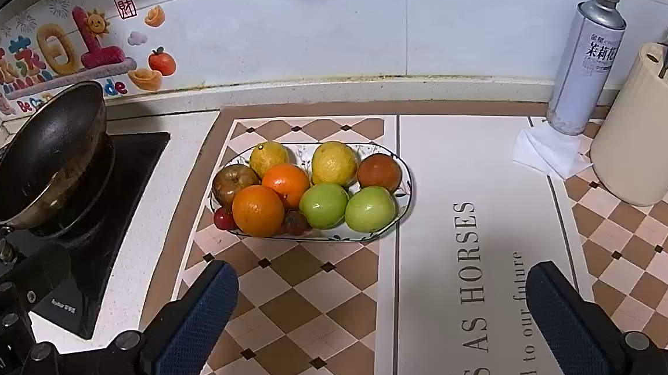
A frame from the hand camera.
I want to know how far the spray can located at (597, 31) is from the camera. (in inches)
about 16.0 inches
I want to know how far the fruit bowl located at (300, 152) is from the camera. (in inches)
about 20.6 inches
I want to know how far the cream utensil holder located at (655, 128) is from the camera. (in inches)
about 14.3 inches
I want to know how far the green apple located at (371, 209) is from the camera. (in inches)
about 16.3 inches
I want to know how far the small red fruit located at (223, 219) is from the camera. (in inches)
about 16.4 inches
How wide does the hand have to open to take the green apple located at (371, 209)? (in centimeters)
about 6.1 centimeters
